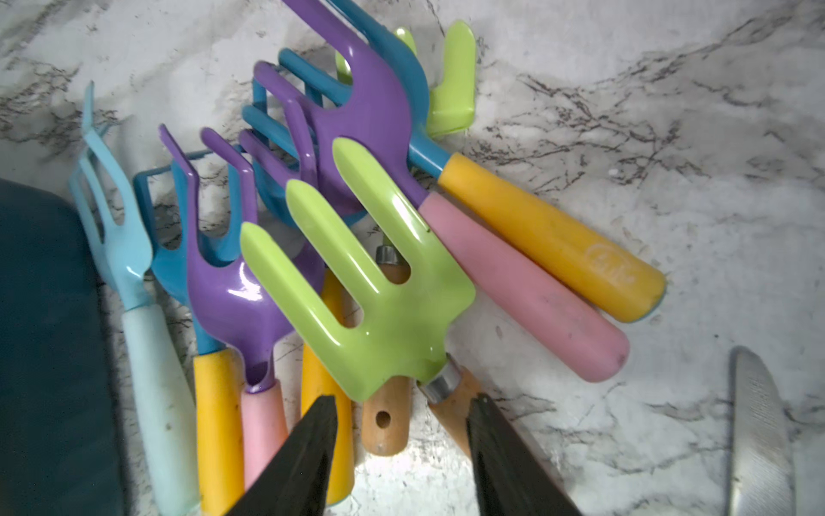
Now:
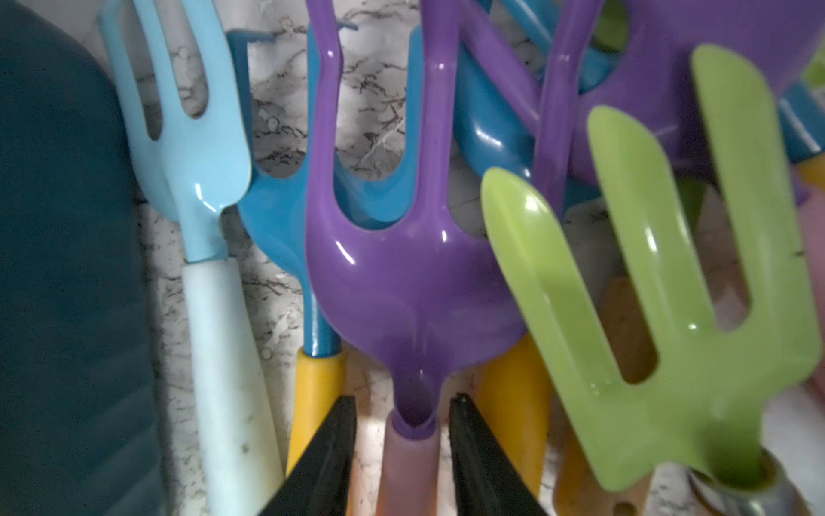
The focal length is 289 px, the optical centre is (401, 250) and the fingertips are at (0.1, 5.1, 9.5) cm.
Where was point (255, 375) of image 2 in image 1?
[174, 378]
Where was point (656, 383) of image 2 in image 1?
[366, 326]
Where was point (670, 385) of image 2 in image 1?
[376, 326]
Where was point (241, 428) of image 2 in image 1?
[164, 413]
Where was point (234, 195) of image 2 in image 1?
[146, 264]
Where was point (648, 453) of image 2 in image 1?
[377, 372]
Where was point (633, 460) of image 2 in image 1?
[366, 378]
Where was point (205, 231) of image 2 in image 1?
[133, 290]
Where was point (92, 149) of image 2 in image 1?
[63, 258]
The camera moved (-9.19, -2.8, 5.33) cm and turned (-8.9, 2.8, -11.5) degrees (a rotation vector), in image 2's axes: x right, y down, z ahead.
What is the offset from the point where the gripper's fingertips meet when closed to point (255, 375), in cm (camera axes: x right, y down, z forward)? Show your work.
In image 1: (174, 378)
Lens distortion: small
Without the rotation = (174, 378) rotated by (8.9, -2.8, 11.5) degrees = (144, 284)
Shift in x = 144 − 255 = -111 px
Pixels from centre = 144 − 401 = -257 px
Depth = (focal length × move right − pixels from centre × move ahead) / shift = (289 × (-9.19) − (-257) × 5.33) / (-111) = (-2655.91 − (-1369.81)) / (-111) = -1286.1 / (-111) = 11.6 cm
Right of the camera ≈ -5.9 cm
Down from the camera ≈ 4.7 cm
Offset = (right, down, depth) − fingertips = (-5.9, 4.7, 11.6) − (0.1, 5.1, 9.5) = (-6.0, -0.4, 2.1) cm
Between the fingers? no
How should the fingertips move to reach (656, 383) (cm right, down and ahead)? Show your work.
In image 1: (366, 326)
Lens distortion: small
Without the rotation = (366, 326) rotated by (8.9, -2.8, 11.5) degrees = (343, 271)
Shift in x = 343 − 656 = -313 px
Pixels from centre = 343 − 401 = -58 px
Depth = (focal length × move right − pixels from centre × move ahead) / shift = (289 × (-9.19) − (-58) × 5.33) / (-313) = (-2655.91 − (-309.14)) / (-313) = -2346.77 / (-313) = 7.5 cm
Right of the camera ≈ 6.7 cm
Down from the camera ≈ 3.3 cm
Offset = (right, down, depth) − fingertips = (6.7, 3.3, 7.5) − (0.1, 5.1, 9.5) = (6.6, -1.8, -2.0) cm
Between the fingers? no
